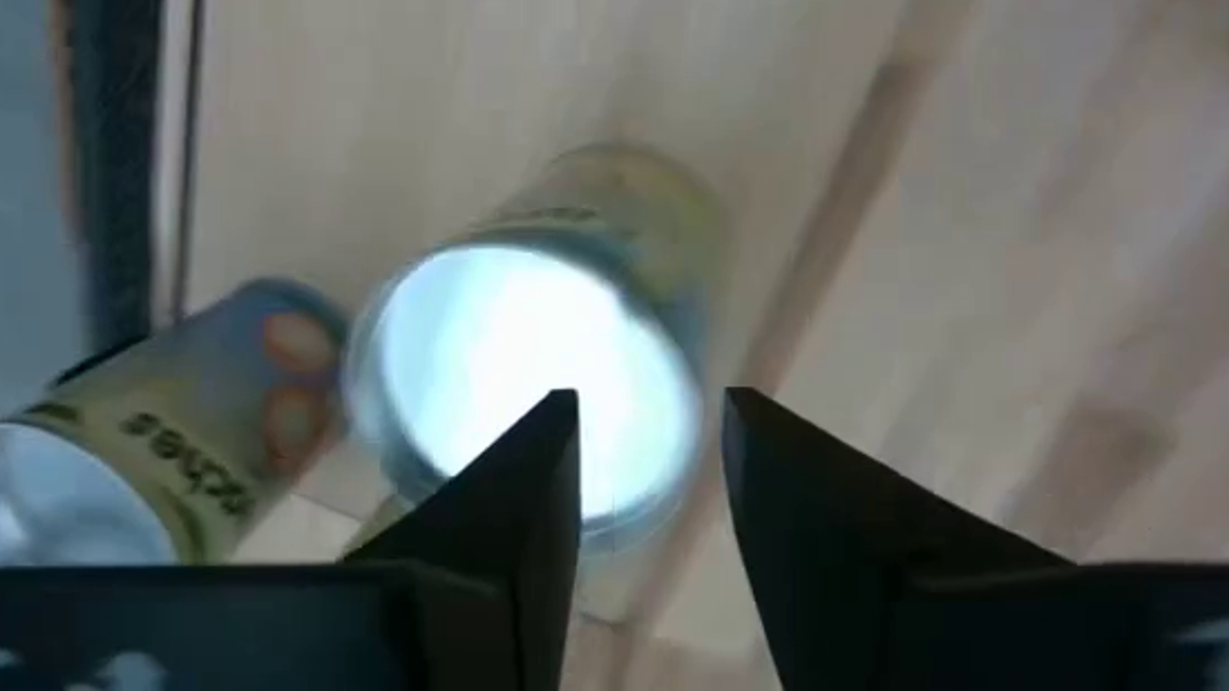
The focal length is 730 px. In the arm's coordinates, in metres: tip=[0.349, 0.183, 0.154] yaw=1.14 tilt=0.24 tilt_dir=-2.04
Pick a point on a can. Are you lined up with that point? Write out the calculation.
Can: pixel (137, 468)
Spot straight below the gripper: (663, 381)
Error right in the picture ~ -0.126 m
Error up in the picture ~ -0.040 m
Picture right, in the arm's axes = (cos(yaw), sin(yaw)) = (cos(1.14), sin(1.14)) = (0.418, 0.909)
Picture up, in the arm's axes = (-sin(yaw), cos(yaw)) = (-0.909, 0.418)
Move = error right * picture right + error up * picture up = -0.126 * (0.418, 0.909) + (-0.040) * (-0.909, 0.418) = (-0.016, -0.131) m
Goal = tip + move = (0.349, 0.183) + (-0.016, -0.131) = (0.333, 0.052) m
Length of the move = sqrt((-0.016)**2 + (-0.131)**2) = 0.132 m
Lined up (within 0.02 m)? 0.132 >= 0.02, so no
